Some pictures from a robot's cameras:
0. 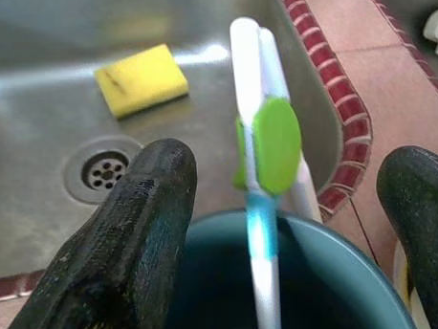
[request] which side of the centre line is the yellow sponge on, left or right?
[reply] Left
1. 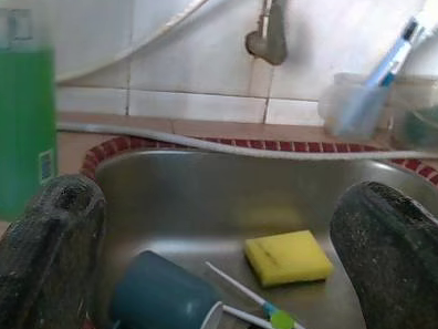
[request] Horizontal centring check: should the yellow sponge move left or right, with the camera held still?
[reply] Left
